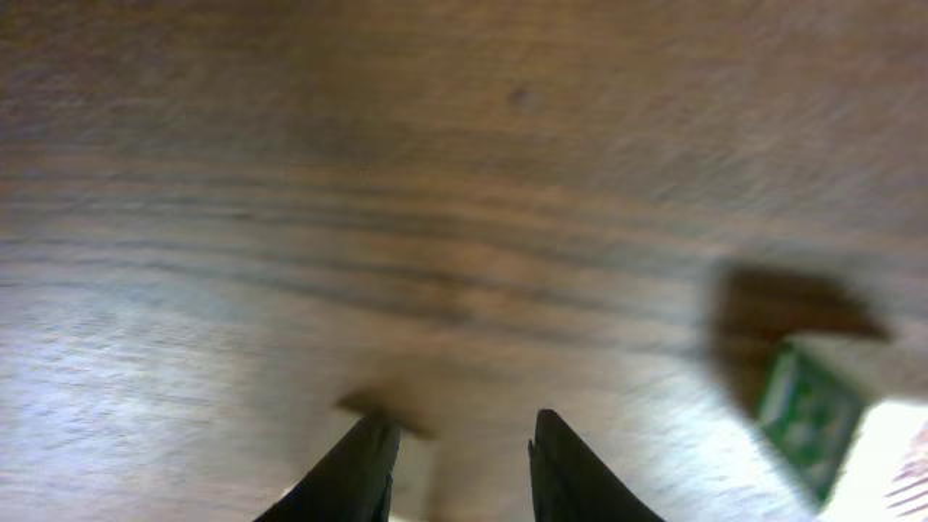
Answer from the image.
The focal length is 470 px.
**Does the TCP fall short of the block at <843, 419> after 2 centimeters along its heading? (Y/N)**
N

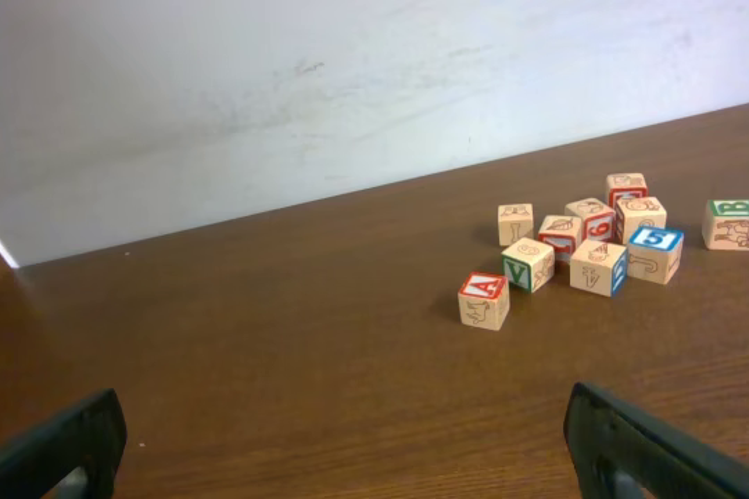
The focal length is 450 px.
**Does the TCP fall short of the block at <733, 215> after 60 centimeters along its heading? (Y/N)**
N

